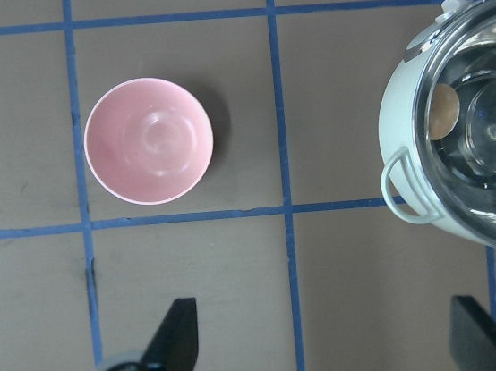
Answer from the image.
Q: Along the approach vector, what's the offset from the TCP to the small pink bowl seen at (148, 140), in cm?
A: 33.1
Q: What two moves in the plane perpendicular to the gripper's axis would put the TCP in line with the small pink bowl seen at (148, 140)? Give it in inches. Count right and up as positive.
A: [-7.0, 1.7]
